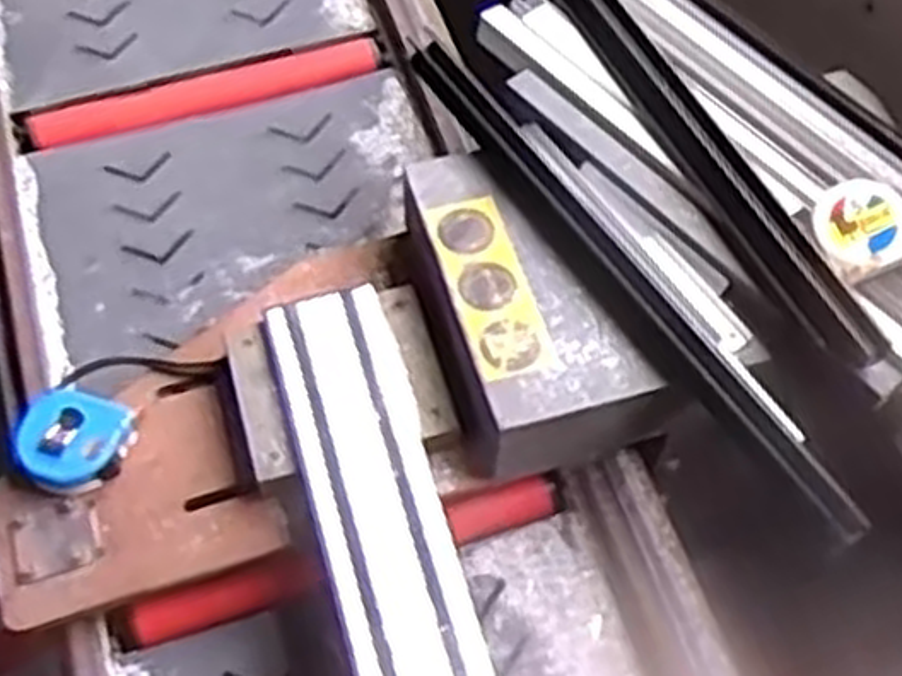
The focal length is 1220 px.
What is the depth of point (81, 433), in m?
0.80
